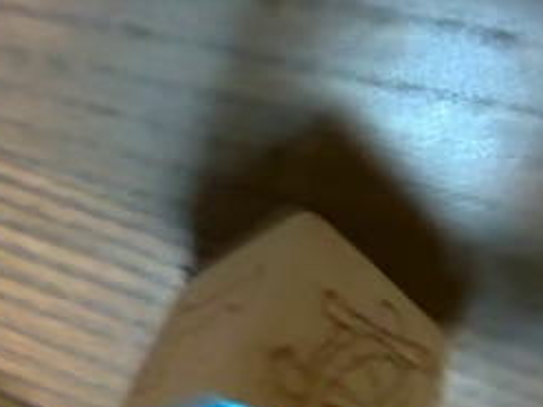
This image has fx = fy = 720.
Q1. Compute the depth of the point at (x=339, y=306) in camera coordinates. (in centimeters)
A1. 8.7

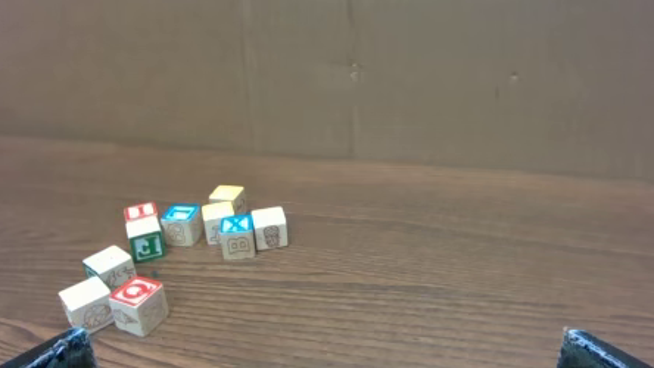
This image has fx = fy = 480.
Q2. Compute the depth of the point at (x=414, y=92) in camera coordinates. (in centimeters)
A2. 59.3

